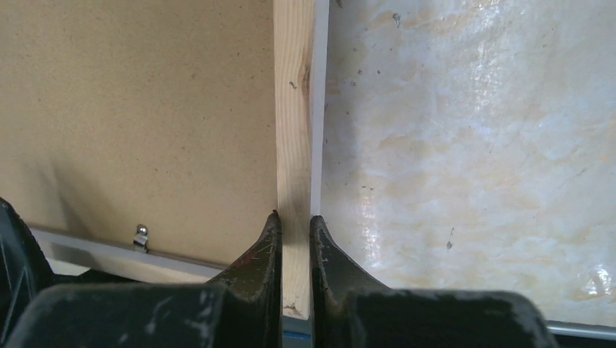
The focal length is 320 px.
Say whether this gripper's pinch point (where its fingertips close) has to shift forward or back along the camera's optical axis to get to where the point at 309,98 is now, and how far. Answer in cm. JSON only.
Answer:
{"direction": "back", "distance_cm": 2.3}

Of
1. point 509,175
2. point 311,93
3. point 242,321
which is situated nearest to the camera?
point 242,321

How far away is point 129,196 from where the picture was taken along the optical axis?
207 mm

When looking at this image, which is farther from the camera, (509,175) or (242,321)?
(509,175)

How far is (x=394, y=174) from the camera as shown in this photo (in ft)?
0.683

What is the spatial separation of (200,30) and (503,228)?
22.5 cm

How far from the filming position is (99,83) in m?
0.187

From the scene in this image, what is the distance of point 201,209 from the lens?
0.635ft

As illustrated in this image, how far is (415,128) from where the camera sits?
7.32 inches

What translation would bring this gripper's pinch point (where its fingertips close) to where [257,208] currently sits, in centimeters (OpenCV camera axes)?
(-2.6, -0.2, 3.4)

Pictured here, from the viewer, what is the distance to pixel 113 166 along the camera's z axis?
203 mm

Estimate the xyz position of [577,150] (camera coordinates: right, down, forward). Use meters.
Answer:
(0.149, -0.014, 0.171)

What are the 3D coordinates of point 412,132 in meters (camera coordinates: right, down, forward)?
(0.063, -0.026, 0.188)

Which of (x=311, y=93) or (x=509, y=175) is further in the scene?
(x=509, y=175)

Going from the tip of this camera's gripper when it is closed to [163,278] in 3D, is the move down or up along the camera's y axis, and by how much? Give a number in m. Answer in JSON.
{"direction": "down", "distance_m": 0.048}

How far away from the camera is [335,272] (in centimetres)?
8.0

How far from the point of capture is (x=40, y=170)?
0.732 feet

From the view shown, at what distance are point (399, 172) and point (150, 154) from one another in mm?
158

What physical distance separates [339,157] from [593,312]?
23.1cm

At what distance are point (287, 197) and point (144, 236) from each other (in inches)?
5.14

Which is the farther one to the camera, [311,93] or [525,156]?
[525,156]

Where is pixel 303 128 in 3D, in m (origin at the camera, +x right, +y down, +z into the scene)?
(-0.002, -0.020, 0.130)

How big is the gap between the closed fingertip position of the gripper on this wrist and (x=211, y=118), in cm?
7.6

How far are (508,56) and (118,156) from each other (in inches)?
9.05

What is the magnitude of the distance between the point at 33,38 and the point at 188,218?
0.474ft

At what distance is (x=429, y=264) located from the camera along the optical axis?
250 mm

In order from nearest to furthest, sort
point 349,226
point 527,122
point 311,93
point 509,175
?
point 311,93
point 527,122
point 509,175
point 349,226
